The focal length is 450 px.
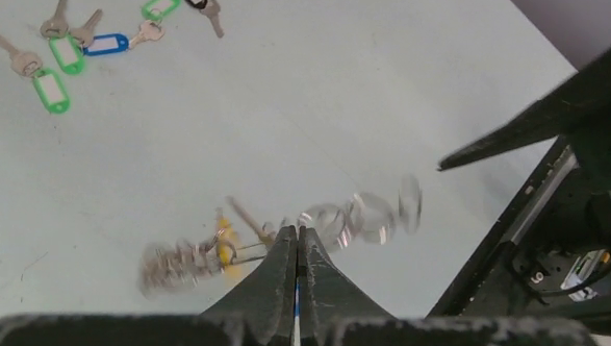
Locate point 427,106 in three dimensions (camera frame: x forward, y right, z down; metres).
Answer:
(0.581, 0.157, -0.085)

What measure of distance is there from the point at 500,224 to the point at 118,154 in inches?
17.98

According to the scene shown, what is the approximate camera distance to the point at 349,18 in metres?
0.587

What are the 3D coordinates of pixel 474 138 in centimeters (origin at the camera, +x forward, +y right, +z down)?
(59.1, 22.2, -4.6)

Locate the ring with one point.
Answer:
[358,220]

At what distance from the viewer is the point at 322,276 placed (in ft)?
0.321

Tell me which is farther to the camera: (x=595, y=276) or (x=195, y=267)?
(x=595, y=276)

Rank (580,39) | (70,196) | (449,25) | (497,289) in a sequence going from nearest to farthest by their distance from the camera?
(70,196), (497,289), (449,25), (580,39)

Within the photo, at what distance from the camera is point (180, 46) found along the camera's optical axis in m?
0.499

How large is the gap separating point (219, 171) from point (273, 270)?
37.6 cm

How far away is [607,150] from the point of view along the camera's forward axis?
229mm

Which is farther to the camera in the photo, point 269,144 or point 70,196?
point 269,144

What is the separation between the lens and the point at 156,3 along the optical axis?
0.504 m

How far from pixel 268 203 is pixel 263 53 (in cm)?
18.2

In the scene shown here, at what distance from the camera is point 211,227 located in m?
0.448

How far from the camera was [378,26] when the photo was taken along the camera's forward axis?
1.964 ft

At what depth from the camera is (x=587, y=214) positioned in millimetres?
524

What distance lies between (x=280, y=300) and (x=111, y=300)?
0.369 m
